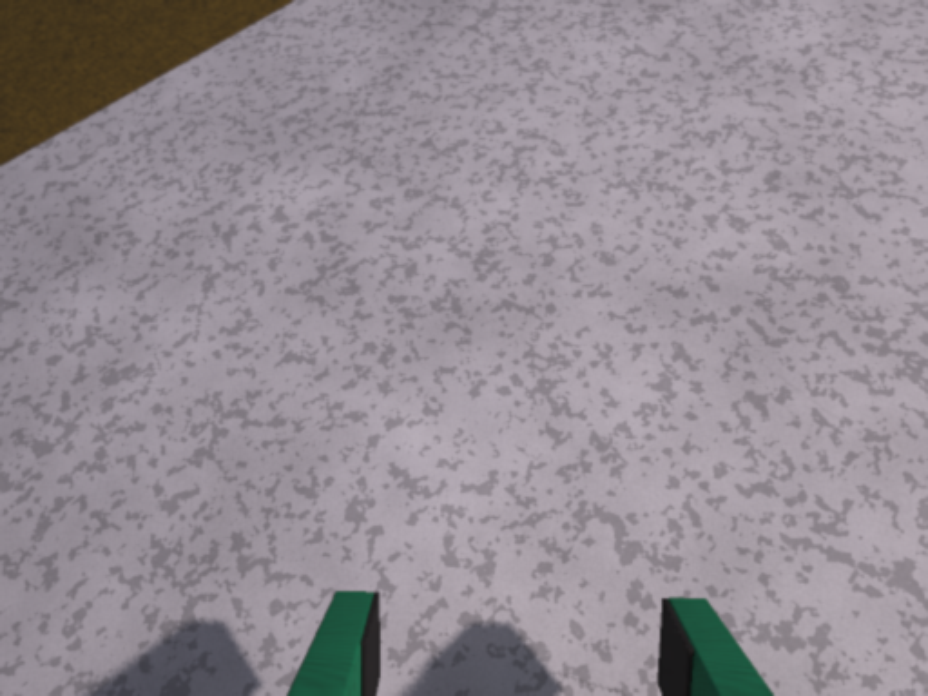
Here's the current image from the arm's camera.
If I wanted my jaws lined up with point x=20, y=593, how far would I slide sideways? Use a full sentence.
The side offset from the fingertips to point x=20, y=593 works out to 13.4 centimetres to the left.
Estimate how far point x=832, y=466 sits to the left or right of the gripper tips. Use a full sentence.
Seen from the wrist camera, point x=832, y=466 is offset from the fingertips by 8.8 centimetres to the right.
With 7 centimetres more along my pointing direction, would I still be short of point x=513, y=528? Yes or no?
No.
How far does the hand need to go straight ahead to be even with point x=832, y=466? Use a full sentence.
The axial distance from the jaws to point x=832, y=466 is 5.9 centimetres.
